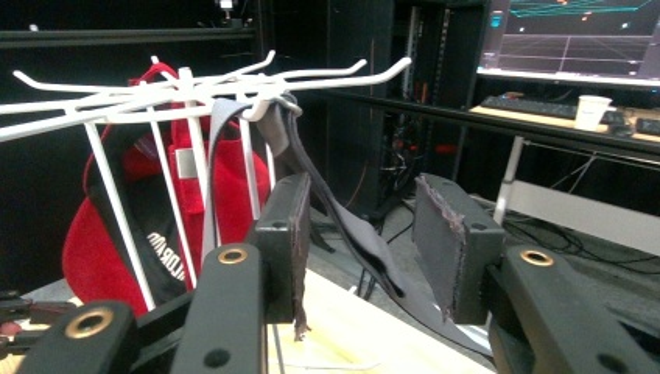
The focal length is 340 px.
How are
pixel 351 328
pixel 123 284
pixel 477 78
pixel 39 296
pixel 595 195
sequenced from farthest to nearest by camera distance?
pixel 595 195 > pixel 477 78 > pixel 39 296 > pixel 351 328 > pixel 123 284

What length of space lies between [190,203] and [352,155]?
1.446 metres

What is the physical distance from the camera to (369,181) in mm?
1685

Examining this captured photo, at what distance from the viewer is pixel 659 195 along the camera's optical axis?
1.466m

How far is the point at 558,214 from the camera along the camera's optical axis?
1434 mm

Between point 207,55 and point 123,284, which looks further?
point 207,55

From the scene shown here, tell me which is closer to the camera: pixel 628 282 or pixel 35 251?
pixel 35 251

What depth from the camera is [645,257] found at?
161.9 cm

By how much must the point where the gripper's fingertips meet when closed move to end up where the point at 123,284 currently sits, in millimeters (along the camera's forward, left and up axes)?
(224, 215, -91)

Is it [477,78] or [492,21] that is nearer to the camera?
[492,21]

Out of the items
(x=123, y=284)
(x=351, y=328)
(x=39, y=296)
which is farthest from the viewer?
(x=39, y=296)

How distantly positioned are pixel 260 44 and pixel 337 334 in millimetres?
1245

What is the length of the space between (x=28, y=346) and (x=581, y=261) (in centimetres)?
197.5

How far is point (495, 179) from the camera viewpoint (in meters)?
1.985

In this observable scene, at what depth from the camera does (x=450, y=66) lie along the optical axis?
178.7 centimetres

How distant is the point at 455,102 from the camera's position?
1828mm

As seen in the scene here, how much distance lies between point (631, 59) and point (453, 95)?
79.0 cm

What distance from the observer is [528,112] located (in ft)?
3.805

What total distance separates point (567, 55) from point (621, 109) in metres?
0.284

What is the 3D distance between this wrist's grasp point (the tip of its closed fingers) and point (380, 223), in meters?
1.763

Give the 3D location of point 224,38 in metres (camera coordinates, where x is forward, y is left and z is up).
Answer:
(1.302, 0.404, 0.573)

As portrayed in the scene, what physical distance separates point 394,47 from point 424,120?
444 mm

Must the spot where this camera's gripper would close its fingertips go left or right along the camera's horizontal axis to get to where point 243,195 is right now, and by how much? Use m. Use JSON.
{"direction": "left", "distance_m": 0.079}

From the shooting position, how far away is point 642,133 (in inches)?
37.99

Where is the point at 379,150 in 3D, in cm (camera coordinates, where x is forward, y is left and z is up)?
(158.3, -23.1, 16.8)

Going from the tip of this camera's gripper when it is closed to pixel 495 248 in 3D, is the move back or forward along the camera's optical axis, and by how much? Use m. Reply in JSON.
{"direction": "back", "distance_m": 0.039}

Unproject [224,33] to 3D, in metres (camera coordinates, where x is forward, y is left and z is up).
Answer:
(1.295, 0.402, 0.588)
